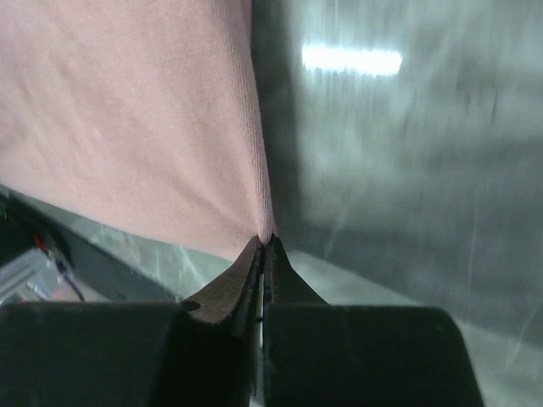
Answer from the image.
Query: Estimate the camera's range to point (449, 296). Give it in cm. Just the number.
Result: 12.0
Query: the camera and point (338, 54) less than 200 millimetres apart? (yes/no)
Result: Yes.
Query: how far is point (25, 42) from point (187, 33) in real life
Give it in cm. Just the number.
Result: 13.5
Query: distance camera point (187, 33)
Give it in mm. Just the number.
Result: 113
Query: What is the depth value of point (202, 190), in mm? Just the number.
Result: 157
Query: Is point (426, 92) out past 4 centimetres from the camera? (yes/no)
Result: Yes.
